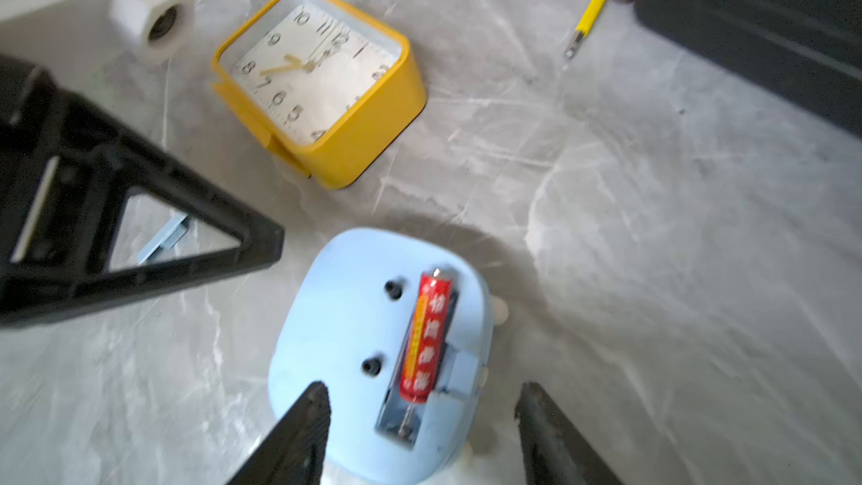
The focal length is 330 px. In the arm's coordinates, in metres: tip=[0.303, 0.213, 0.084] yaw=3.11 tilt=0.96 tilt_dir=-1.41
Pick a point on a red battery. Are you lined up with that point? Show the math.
Red battery: pixel (425, 336)
Spot straight below the gripper: (447, 399)
Offset right in the picture ≈ -0.007 m
Offset up in the picture ≈ 0.021 m
Picture right, in the arm's axes = (cos(yaw), sin(yaw)) = (cos(3.11), sin(3.11)) = (-1.000, 0.032)
Picture up, in the arm's axes = (-sin(yaw), cos(yaw)) = (-0.032, -1.000)
Move = offset right * picture right + offset up * picture up = -0.007 * (-1.000, 0.032) + 0.021 * (-0.032, -1.000) = (0.006, -0.021) m
New position = tip + move = (0.303, 0.213) + (0.006, -0.021) = (0.309, 0.192) m
Length of the move = sqrt(0.006^2 + (-0.021)^2) = 0.022 m
Lined up (within 0.02 m)? 0.022 >= 0.02, so no
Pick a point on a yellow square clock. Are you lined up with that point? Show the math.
Yellow square clock: pixel (322, 85)
Spot straight below the gripper: (447, 399)
Offset right in the picture ≈ -0.083 m
Offset up in the picture ≈ 0.175 m
Picture right, in the arm's axes = (cos(yaw), sin(yaw)) = (cos(3.11), sin(3.11)) = (-1.000, 0.032)
Picture up, in the arm's axes = (-sin(yaw), cos(yaw)) = (-0.032, -1.000)
Move = offset right * picture right + offset up * picture up = -0.083 * (-1.000, 0.032) + 0.175 * (-0.032, -1.000) = (0.077, -0.178) m
New position = tip + move = (0.303, 0.213) + (0.077, -0.178) = (0.380, 0.035) m
Length of the move = sqrt(0.077^2 + (-0.178)^2) = 0.194 m
Lined up (within 0.02 m)? 0.194 >= 0.02, so no
